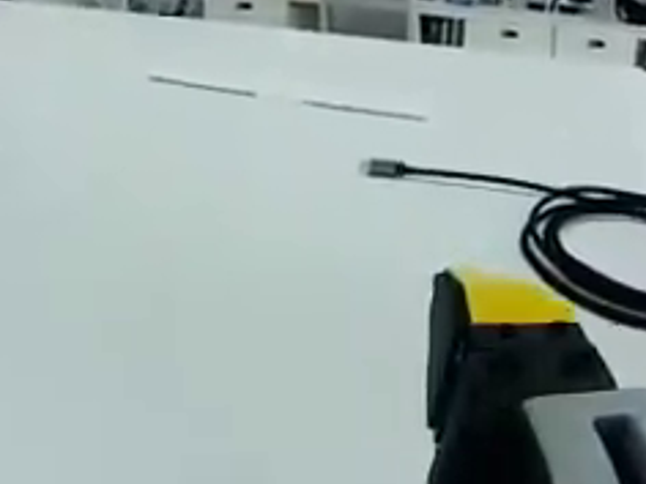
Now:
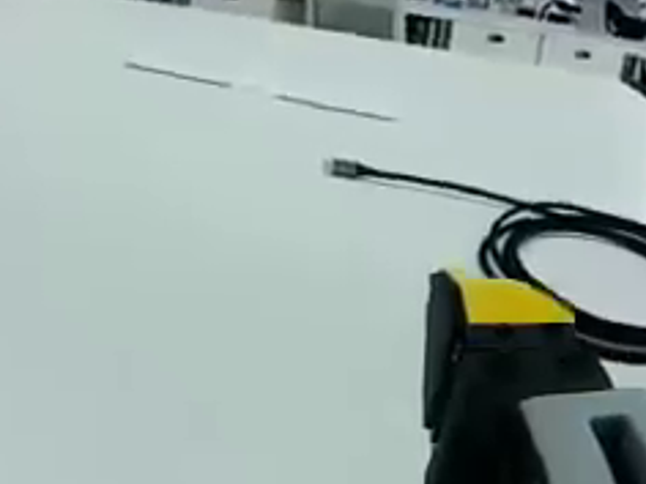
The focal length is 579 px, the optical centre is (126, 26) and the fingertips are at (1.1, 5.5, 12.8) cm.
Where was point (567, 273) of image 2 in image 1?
[605, 252]
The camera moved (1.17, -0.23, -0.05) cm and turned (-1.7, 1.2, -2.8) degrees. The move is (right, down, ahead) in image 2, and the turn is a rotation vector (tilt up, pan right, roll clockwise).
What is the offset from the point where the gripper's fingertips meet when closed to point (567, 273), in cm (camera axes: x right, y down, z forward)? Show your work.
In image 1: (605, 252)
Lens distortion: too large to triangulate
Estimated depth ≈ 21.0 cm
Right of the camera ≈ 22.5 cm
Down from the camera ≈ 12.6 cm
Offset = (right, down, depth) − fingertips = (22.5, 12.6, 21.0) − (1.1, 5.5, 12.8) = (21.4, 7.1, 8.2) cm
Between the fingers? no
